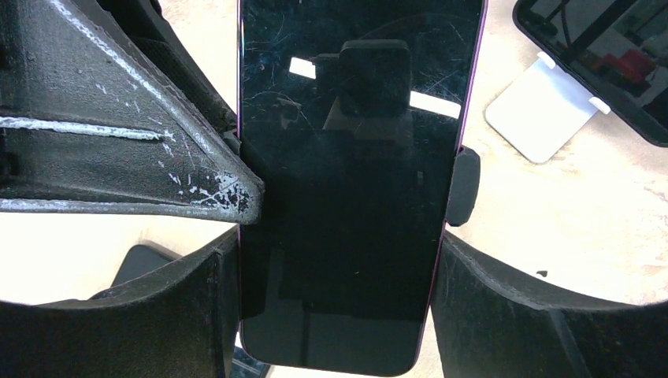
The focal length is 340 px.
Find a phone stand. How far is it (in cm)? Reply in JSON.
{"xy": [546, 105], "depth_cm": 29.0}
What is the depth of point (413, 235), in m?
0.114
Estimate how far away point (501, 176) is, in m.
0.291
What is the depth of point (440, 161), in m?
0.107
